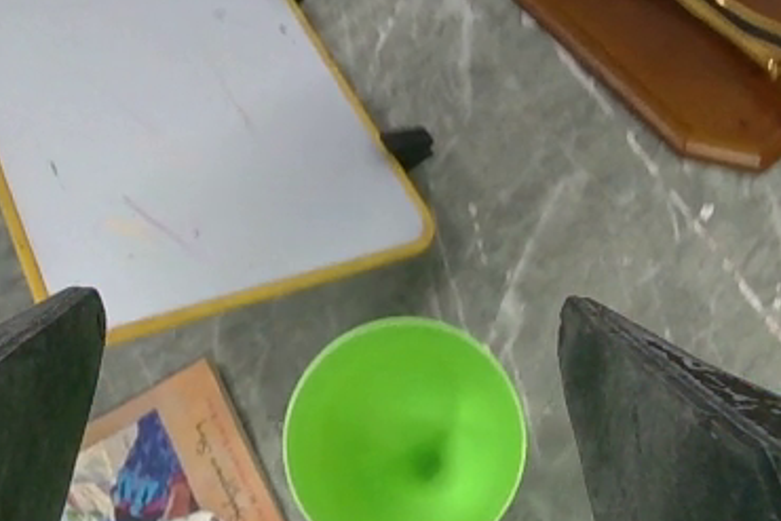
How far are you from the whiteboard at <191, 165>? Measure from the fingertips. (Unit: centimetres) 29 centimetres
